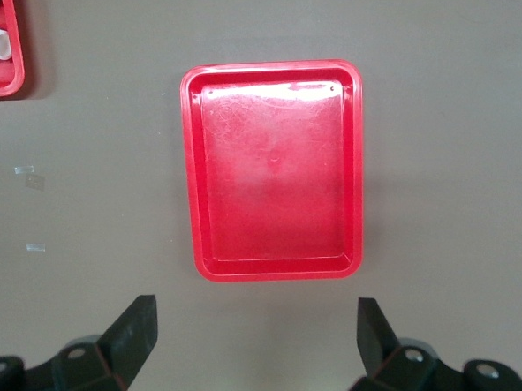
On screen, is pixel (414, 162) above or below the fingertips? Above
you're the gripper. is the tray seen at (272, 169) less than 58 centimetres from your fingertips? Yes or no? Yes
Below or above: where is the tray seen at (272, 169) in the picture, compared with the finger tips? Above
